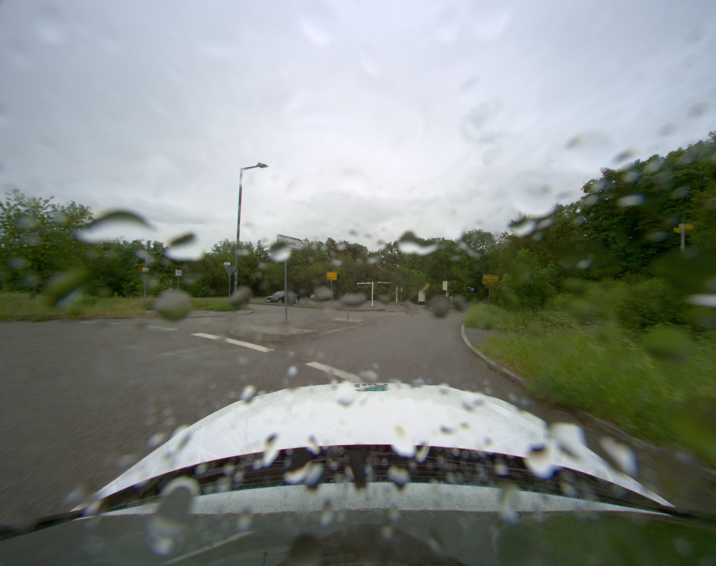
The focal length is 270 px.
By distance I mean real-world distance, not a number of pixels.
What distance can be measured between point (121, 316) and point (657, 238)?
41411 millimetres

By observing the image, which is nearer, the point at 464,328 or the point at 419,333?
the point at 419,333

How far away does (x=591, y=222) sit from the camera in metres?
29.3

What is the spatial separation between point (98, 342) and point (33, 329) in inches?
135

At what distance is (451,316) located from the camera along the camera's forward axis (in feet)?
57.6

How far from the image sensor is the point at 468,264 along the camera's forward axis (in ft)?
254

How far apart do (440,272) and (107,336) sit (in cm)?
5758

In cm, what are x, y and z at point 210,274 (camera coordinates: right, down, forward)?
(-2341, -109, 4098)

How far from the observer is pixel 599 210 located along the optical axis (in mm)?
29127

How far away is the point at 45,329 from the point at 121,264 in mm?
45722

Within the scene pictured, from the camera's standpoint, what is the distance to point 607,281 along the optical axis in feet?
78.8

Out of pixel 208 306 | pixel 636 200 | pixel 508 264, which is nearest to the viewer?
pixel 208 306

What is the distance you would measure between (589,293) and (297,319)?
19.7 m

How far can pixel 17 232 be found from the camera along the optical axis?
16214 millimetres

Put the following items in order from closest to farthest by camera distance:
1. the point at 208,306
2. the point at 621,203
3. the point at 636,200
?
the point at 208,306
the point at 636,200
the point at 621,203

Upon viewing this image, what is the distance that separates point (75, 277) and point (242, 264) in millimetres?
18742

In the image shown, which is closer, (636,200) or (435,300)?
(636,200)

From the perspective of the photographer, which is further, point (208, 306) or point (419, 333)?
point (208, 306)

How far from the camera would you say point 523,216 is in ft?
55.9

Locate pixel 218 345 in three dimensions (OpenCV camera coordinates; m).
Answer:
(-3.31, 1.46, 6.15)

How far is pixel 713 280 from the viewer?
6.22 meters

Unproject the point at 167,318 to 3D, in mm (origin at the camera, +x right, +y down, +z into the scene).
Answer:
(-7556, 1400, 10358)

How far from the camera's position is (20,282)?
28742mm
